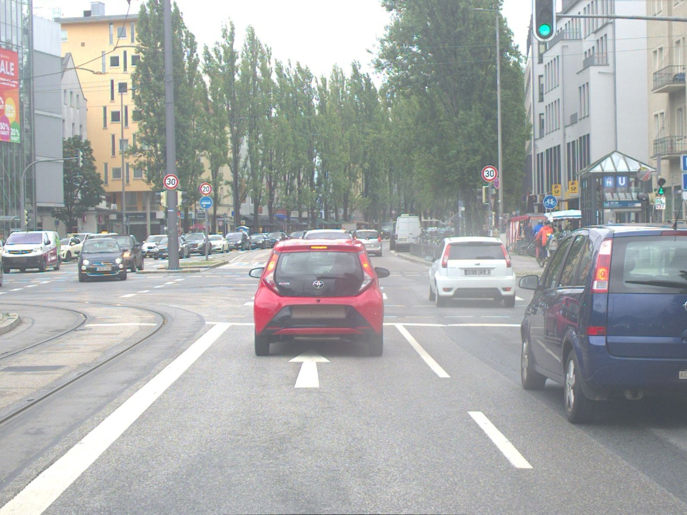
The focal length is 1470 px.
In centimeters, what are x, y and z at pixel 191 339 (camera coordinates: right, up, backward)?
(-214, -114, -2064)

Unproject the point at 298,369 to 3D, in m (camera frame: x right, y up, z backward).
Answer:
(-0.50, -1.24, -16.46)

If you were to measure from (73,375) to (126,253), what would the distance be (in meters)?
35.5

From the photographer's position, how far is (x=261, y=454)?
10.0m

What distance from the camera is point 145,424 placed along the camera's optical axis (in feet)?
38.2

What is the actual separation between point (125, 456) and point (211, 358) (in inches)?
308

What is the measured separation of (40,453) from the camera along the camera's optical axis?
10.1 m

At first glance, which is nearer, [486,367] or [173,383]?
[173,383]

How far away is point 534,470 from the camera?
950 cm

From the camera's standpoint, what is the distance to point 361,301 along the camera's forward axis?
1744 cm

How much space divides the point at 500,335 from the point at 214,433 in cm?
1147

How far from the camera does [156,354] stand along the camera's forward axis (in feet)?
59.7

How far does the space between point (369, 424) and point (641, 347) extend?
2.27 meters

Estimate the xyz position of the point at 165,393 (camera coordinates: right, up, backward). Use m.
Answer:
(-1.68, -1.28, -13.85)

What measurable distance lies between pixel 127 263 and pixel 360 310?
34289 mm

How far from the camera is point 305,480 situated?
9.05 meters

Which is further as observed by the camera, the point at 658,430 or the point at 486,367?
the point at 486,367

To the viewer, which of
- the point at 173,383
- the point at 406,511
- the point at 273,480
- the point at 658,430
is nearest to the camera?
the point at 406,511

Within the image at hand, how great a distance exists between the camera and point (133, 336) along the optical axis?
2158 centimetres

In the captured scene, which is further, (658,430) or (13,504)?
(658,430)

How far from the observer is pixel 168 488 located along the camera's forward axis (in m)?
8.84

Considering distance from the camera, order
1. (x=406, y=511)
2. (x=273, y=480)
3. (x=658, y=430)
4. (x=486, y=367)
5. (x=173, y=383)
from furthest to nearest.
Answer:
(x=486, y=367), (x=173, y=383), (x=658, y=430), (x=273, y=480), (x=406, y=511)

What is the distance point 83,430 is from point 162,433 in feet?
2.05
